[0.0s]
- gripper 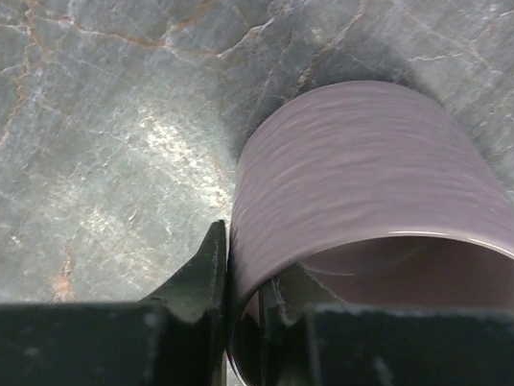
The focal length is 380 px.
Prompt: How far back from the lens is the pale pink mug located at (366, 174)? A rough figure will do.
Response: 10 cm

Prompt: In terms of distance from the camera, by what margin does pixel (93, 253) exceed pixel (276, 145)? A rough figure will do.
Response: 7 cm

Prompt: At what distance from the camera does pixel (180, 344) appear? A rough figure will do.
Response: 3 cm

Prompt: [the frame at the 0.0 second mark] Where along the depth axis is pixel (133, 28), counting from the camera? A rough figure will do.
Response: 14 cm

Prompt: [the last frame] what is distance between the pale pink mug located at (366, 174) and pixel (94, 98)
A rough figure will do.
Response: 12 cm

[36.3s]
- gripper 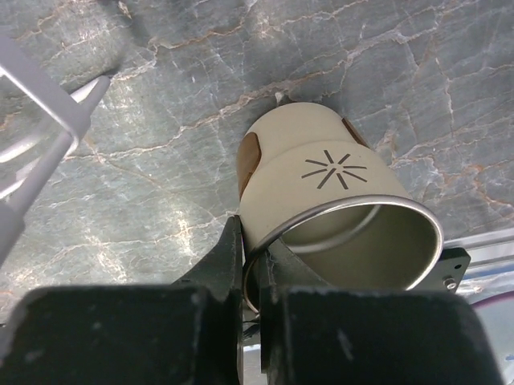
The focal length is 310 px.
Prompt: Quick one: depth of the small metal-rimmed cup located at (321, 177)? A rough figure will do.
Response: 11 cm

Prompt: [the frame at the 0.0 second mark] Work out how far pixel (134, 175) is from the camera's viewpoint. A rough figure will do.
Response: 17 cm

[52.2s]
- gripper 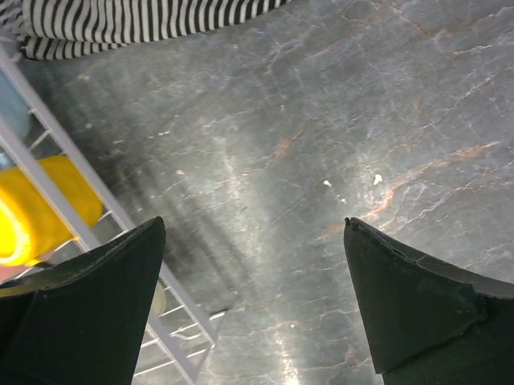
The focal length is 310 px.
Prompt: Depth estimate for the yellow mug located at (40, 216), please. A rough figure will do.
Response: 27 cm

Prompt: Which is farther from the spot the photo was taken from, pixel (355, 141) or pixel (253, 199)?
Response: pixel (253, 199)

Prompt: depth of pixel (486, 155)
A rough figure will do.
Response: 27 cm

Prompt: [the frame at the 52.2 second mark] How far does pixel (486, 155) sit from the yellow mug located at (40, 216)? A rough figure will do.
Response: 39 cm

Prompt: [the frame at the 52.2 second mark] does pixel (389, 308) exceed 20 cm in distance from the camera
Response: nope

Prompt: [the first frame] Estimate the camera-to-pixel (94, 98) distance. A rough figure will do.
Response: 15 cm

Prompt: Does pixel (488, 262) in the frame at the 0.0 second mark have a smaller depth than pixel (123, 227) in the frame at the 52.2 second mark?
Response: yep

